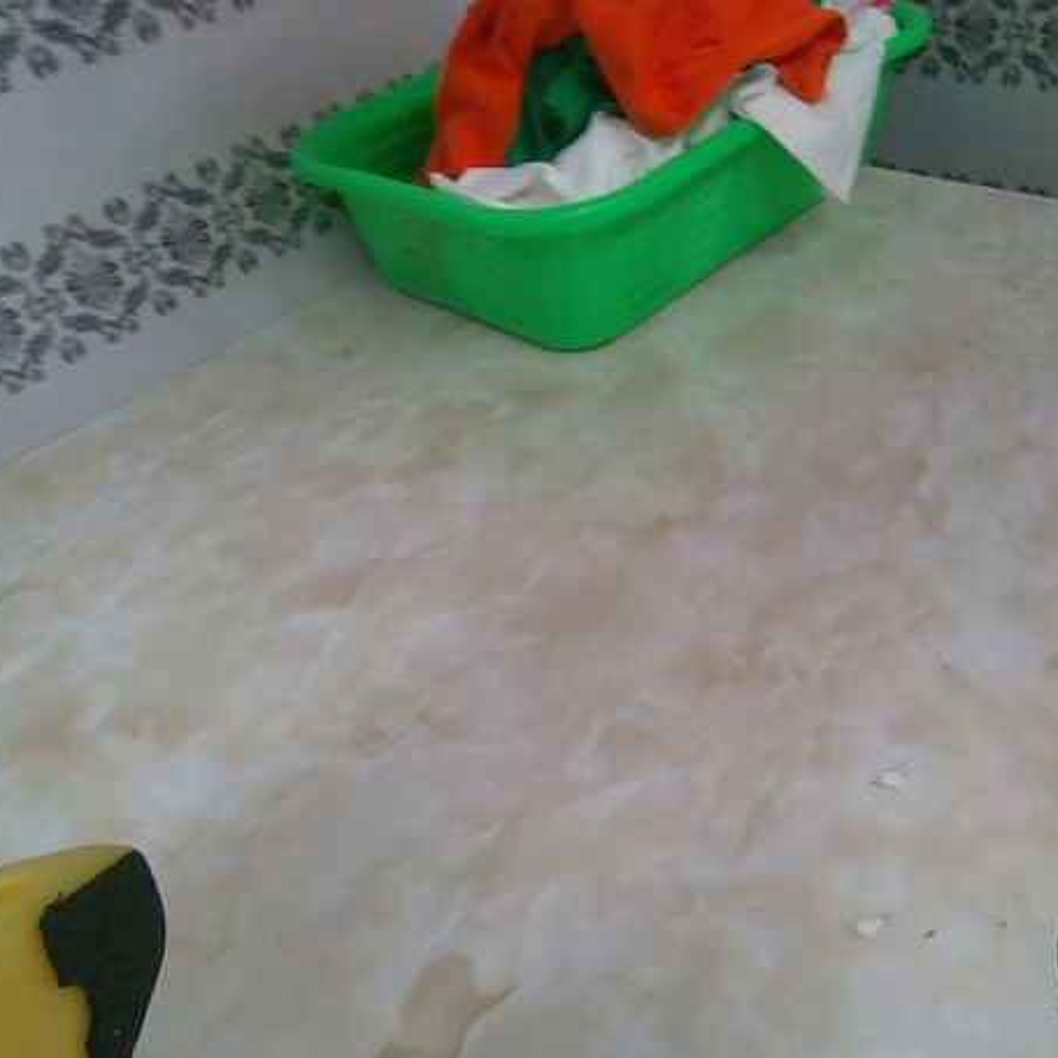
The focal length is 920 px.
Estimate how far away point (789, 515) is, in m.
0.398
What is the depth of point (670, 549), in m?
0.391
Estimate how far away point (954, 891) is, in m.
0.269
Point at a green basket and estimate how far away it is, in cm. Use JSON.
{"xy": [561, 277], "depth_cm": 46.6}
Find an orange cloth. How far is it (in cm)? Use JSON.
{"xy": [670, 56], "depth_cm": 45.6}
